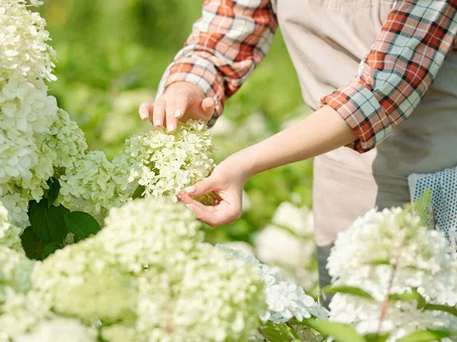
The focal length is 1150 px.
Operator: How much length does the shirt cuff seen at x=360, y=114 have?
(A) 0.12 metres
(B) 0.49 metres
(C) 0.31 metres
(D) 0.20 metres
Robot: A
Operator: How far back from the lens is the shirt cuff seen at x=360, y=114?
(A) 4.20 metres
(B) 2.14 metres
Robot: B
